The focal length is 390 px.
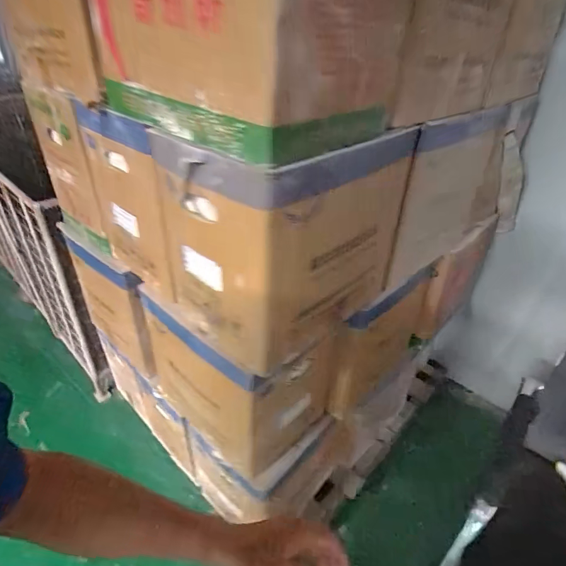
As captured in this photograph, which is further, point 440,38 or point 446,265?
point 446,265

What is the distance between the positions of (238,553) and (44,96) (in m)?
1.019

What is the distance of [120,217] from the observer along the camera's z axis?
2.839 feet

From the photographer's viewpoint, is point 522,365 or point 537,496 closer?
point 537,496

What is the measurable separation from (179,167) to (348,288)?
38.6cm

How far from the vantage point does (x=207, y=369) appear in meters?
0.840

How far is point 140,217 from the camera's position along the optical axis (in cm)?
80.1

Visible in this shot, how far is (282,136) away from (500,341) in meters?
1.466

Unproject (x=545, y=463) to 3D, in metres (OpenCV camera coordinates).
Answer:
(0.717, 0.493, 1.056)

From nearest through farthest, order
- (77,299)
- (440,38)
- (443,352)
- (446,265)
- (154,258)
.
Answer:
1. (440,38)
2. (154,258)
3. (446,265)
4. (77,299)
5. (443,352)

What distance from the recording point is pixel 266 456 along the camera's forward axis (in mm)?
920

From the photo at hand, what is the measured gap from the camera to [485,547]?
1.081m

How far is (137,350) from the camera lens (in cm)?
115.4

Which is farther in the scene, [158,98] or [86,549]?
[158,98]

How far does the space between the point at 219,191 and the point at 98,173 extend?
0.430 m

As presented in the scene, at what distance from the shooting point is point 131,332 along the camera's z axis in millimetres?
1141

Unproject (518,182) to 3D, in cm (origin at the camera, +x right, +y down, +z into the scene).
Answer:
(73.9, -31.5, 121.4)

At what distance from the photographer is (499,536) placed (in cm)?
107.4

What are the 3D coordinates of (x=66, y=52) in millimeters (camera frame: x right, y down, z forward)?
(-427, -455, 764)

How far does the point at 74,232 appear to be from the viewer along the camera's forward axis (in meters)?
1.107

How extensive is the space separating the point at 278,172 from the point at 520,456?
1.102 metres

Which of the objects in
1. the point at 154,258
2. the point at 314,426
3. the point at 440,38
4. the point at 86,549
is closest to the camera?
the point at 86,549

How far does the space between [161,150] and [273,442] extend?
0.686 metres
